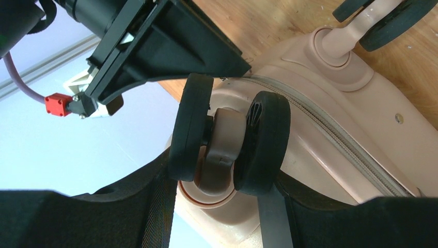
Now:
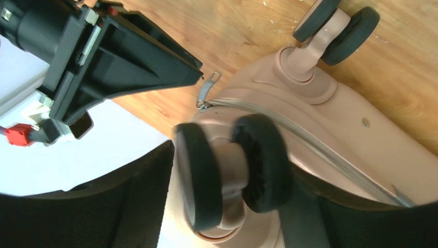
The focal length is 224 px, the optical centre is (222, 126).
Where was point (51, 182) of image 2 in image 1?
[84, 138]
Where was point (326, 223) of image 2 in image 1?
on the gripper
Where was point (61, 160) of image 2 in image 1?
[94, 121]
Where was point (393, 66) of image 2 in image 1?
out of view
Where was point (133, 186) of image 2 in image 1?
on the gripper
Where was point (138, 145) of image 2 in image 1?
[165, 119]
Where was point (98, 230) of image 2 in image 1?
on the gripper
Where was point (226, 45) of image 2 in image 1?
[269, 28]
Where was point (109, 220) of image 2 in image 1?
on the gripper
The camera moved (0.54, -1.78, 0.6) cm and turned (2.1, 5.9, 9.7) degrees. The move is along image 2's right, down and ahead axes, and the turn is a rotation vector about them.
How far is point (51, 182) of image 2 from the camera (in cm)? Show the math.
Same point in image 1: (84, 138)
Lens distortion: small
Corrected for the turn = (84, 138) rotated by (-2.1, -5.9, -9.7) degrees = (54, 174)
Parallax in y = 174 − 182 = -8 px, too small to triangulate
Depth ≈ 61.2 cm
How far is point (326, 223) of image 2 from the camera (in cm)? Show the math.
Same point in image 1: it moves with the camera, so can't triangulate
Depth ≈ 7.3 cm
